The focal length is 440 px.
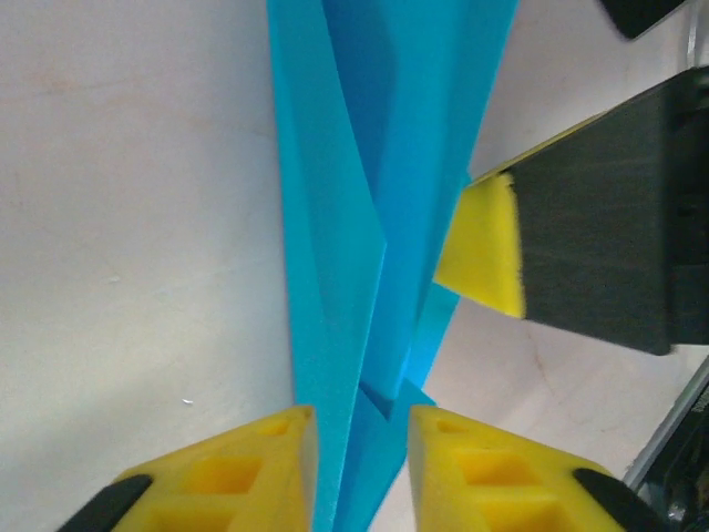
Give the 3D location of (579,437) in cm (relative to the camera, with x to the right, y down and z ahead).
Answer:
(12.4, 9.5, 23.8)

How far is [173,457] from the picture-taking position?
6.9 centimetres

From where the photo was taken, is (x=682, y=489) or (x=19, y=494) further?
(x=682, y=489)

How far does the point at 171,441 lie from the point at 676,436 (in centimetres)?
36.2

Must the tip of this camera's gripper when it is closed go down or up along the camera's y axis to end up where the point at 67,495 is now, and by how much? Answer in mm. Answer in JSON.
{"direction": "down", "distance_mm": 18}

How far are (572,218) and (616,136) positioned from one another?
0.019 meters

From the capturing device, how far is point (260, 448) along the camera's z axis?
72 millimetres

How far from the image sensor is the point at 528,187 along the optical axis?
0.099 metres

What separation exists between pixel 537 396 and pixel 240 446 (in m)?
0.177

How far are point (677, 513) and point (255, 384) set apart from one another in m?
0.369

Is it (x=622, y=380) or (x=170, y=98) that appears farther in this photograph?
(x=622, y=380)

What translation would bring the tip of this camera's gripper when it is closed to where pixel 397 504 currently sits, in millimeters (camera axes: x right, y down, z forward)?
(14, 54, 67)

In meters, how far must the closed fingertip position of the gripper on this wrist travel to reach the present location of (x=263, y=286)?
0.050

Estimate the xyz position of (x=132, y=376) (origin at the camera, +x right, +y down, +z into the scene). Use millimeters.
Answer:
(-54, 27, 105)

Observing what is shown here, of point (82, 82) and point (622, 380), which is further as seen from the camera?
point (622, 380)

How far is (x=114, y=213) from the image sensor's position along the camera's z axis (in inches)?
3.95

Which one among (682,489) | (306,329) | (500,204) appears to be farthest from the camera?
(682,489)

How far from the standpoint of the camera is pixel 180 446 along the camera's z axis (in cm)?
11.3

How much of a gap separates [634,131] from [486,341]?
0.112m

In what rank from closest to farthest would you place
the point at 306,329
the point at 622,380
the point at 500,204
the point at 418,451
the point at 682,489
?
the point at 418,451 → the point at 500,204 → the point at 306,329 → the point at 622,380 → the point at 682,489

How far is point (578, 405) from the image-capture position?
0.235m

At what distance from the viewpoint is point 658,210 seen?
0.292 ft

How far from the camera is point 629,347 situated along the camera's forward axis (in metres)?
0.098

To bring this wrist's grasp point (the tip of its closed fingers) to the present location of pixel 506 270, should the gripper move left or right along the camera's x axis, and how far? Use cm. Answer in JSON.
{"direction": "right", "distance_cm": 3.5}

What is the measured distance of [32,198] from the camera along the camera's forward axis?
91mm

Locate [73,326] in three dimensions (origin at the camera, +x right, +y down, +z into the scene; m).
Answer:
(-0.063, 0.014, 0.097)

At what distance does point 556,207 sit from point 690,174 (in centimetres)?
2.7
